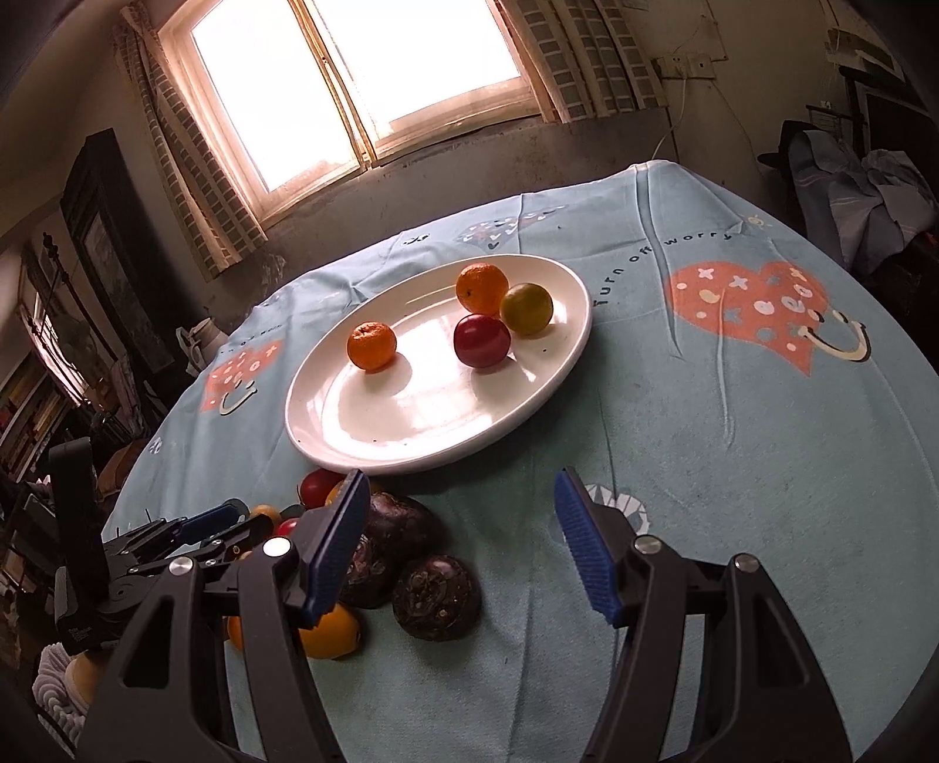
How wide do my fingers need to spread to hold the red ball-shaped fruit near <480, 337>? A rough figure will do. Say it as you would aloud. four centimetres
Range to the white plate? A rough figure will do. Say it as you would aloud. twenty-five centimetres
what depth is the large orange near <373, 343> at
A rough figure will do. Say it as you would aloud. thirty centimetres
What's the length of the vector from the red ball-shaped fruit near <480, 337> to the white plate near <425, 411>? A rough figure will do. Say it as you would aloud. six centimetres
